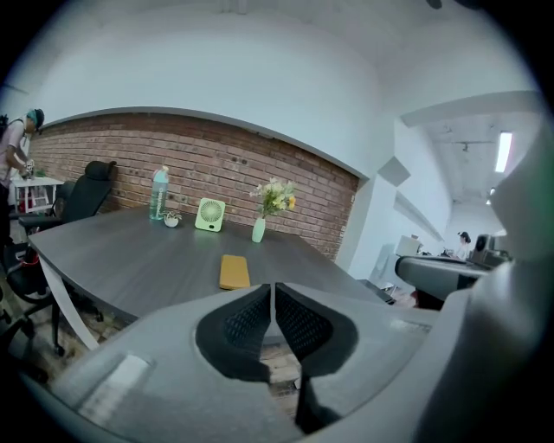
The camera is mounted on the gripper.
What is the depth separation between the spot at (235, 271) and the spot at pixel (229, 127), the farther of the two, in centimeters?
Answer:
The additional distance from the camera to the spot at pixel (229, 127), beyond the spot at (235, 271), is 44.8 cm.
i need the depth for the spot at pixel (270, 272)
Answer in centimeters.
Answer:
The distance from the camera to the spot at pixel (270, 272) is 42.7 cm.
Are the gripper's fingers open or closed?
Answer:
Slightly open
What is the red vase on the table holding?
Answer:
The vase is light green, not red, and it holds flowers.
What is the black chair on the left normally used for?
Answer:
Sitting on
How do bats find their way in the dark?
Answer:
Many bats make high-pitched sounds and listen for the echoes.
